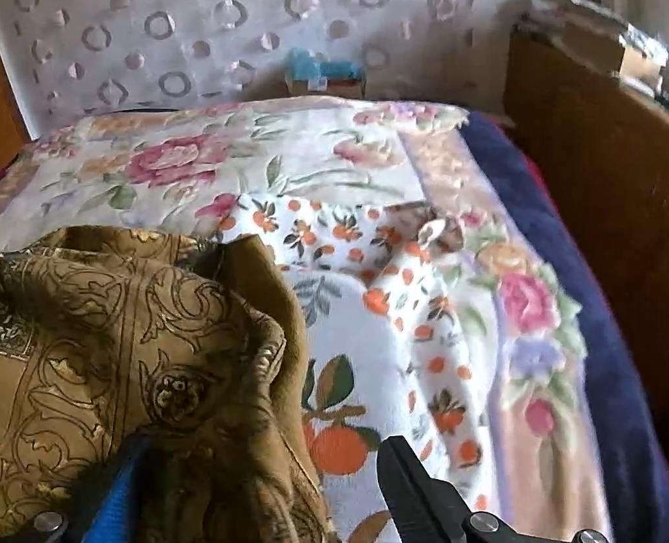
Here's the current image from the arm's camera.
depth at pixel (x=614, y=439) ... 0.43 meters.
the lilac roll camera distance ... Can't see any lilac roll.
